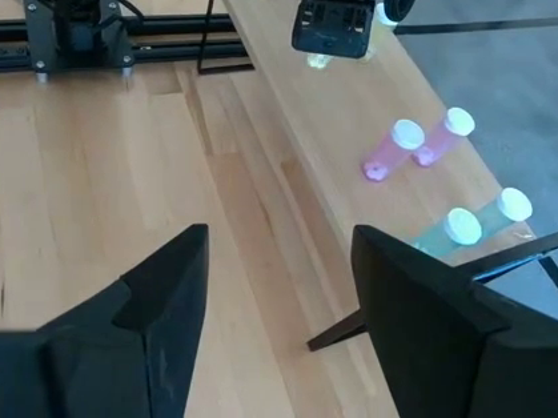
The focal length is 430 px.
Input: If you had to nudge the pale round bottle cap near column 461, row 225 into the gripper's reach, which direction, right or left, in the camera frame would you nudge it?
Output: Left.
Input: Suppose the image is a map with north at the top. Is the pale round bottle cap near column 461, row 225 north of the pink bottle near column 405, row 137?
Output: No.
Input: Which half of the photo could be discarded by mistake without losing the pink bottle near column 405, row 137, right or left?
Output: Left.
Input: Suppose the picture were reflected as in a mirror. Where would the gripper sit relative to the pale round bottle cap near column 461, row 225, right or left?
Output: Right.
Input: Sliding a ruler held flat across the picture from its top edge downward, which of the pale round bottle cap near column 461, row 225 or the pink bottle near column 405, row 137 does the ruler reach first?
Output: The pink bottle.
